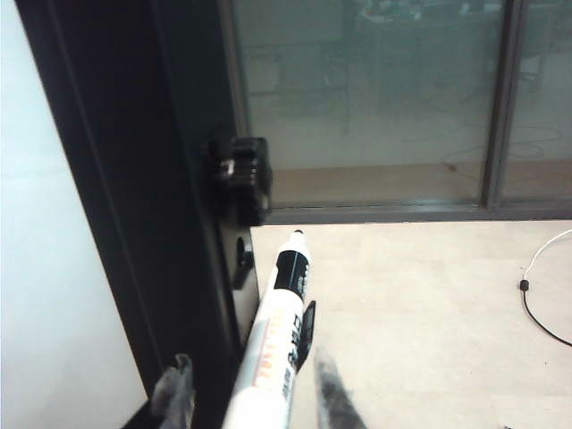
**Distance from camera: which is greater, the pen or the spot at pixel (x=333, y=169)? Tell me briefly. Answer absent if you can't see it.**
The spot at pixel (x=333, y=169).

